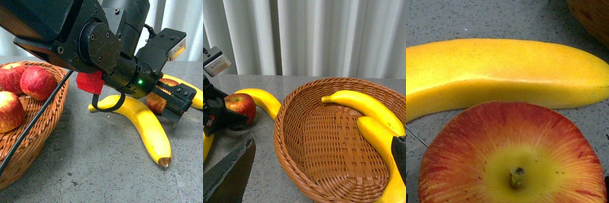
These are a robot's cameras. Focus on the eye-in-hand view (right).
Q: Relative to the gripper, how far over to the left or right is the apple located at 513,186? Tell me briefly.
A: 0.1 inches to the right, roughly.
